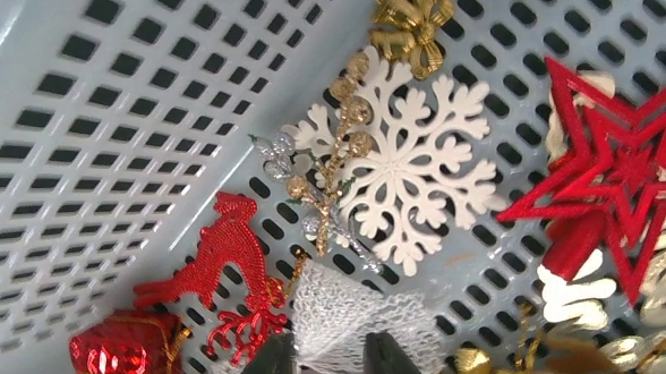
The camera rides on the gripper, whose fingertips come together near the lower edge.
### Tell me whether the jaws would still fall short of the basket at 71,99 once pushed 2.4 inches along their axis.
No.

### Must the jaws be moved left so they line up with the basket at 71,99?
Yes.

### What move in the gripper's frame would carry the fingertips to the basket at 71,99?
2.5 inches left / 1.9 inches up / 1.3 inches forward.

